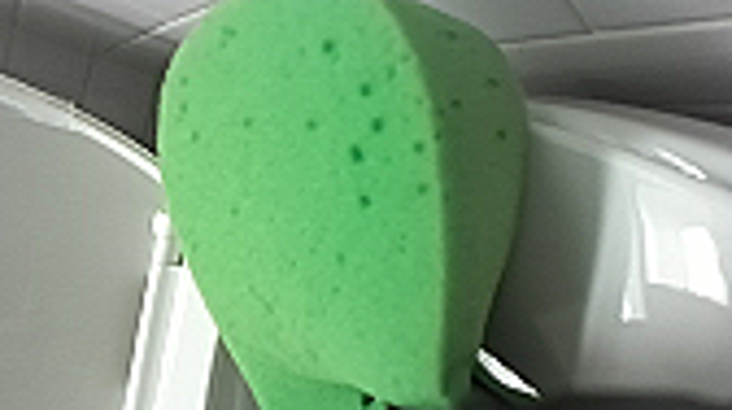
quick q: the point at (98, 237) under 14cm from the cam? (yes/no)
No
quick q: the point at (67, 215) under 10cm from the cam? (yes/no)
No
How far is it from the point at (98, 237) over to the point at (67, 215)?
About 2.9cm
